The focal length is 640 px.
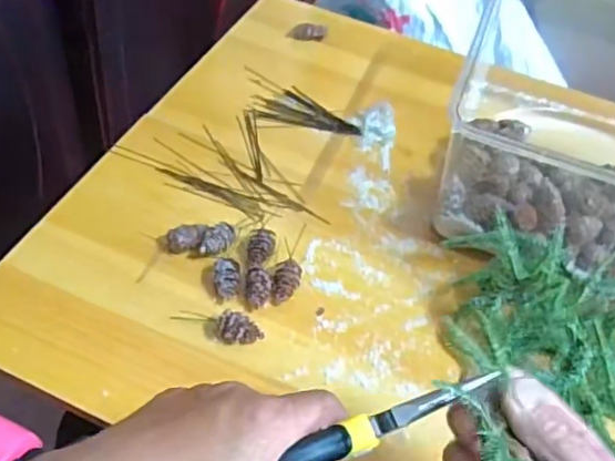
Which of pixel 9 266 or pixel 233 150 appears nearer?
pixel 9 266

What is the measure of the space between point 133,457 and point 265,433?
57mm

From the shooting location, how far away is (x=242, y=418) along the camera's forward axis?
288mm

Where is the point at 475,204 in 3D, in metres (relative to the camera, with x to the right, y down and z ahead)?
(0.139, -0.022, 0.541)

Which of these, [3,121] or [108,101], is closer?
[3,121]

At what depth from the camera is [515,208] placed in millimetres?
539

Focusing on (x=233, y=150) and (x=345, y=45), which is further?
(x=345, y=45)

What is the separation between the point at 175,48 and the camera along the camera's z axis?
3.688 feet

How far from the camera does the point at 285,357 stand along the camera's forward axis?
1.595 ft

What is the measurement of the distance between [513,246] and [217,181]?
0.870ft

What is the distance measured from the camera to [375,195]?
61.2cm

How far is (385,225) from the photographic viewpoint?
588 millimetres

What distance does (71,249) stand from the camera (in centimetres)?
51.8

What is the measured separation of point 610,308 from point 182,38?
0.873 meters

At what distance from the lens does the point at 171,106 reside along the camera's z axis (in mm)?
656

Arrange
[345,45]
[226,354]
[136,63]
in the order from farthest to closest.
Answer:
[136,63], [345,45], [226,354]

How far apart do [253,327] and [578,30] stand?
0.940 m

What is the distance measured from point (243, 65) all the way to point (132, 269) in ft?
0.991

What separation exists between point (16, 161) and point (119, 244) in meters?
0.424

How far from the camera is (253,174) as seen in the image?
60.7 centimetres

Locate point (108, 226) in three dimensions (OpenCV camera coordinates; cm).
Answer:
(-16.9, -0.3, 53.9)

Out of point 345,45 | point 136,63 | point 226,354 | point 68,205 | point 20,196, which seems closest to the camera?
point 226,354

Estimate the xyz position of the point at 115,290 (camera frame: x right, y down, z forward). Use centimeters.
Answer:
(-15.1, 4.8, 50.1)
